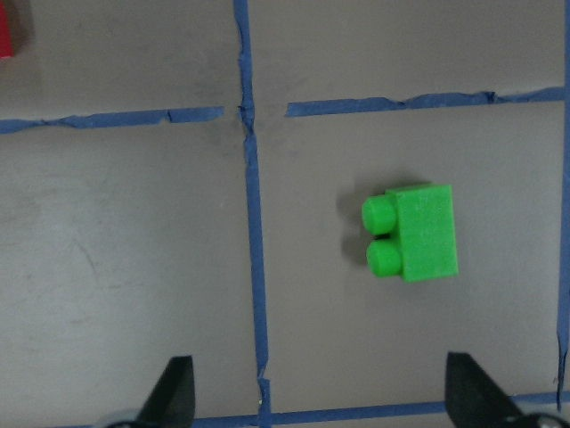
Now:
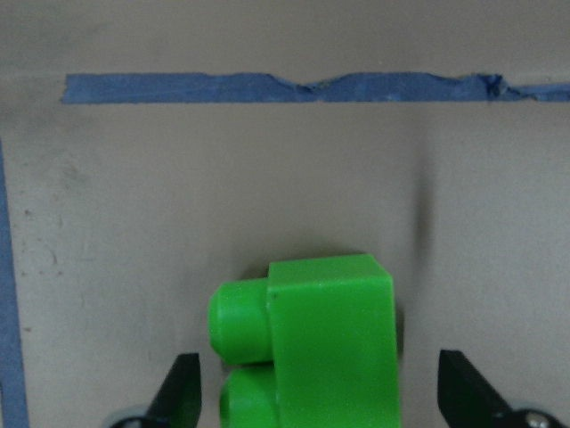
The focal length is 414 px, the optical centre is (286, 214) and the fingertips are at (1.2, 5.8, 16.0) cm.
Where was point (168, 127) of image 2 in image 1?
[336, 125]
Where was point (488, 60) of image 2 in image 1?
[488, 83]
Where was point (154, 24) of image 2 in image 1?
[329, 77]
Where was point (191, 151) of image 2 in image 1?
[346, 136]
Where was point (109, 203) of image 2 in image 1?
[307, 163]
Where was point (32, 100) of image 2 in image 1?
[271, 116]
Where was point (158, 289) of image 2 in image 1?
[330, 203]
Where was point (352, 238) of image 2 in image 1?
[424, 173]
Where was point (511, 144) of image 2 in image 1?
[500, 125]
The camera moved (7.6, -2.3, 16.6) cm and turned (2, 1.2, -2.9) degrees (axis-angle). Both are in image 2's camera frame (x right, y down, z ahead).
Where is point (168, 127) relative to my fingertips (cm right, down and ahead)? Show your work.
Match in image 1: (336, 125)
Lens distortion: small
With the camera's turn undone = (336, 125) rotated by (-2, -1.2, 2.9) degrees = (331, 143)
Parallax in x = 331 - 168 = 163 px
Pixels from centre = 331 - 286 = 45 px
Depth = (focal length * move right - pixels from centre * move ahead) / parallax = (414 * 7.6 - 45 * 16.6) / 163 = (3146.4 - 747) / 163 = 2399.4 / 163 = 14.7 cm
Right of the camera = (x - centre x) * depth / focal length = (168 - 286) * 14.7 / 414 = -4.2 cm
Down from the camera = (y - centre y) * depth / focal length = (127 - 214) * 14.7 / 414 = -3.1 cm
From the fingertips = (right, down, depth) - fingertips = (-4.2, -3.1, 14.7) - (1.2, 5.8, 16.0) = (-5.4, -8.9, -1.3) cm
Between the fingers? no
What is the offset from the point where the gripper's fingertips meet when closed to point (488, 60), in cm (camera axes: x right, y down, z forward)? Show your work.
Match in image 1: (488, 83)
Lens distortion: small
With the camera's turn undone = (488, 83) rotated by (-2, -1.2, 2.9) degrees = (481, 110)
Parallax in y = 110 - 60 = 50 px
Pixels from centre = 110 - 214 = -104 px
Depth = (focal length * move down - pixels from centre * move ahead) / parallax = (414 * (-2.3) - (-104) * 16.6) / 50 = (-952.2 - (-1726.4)) / 50 = 774.2 / 50 = 15.5 cm
Right of the camera = (x - centre x) * depth / focal length = (488 - 286) * 15.5 / 414 = 7.6 cm
Down from the camera = (y - centre y) * depth / focal length = (60 - 214) * 15.5 / 414 = -5.8 cm
From the fingertips = (right, down, depth) - fingertips = (7.6, -5.8, 15.5) - (1.2, 5.8, 16.0) = (6.4, -11.6, -0.5) cm
Between the fingers? no
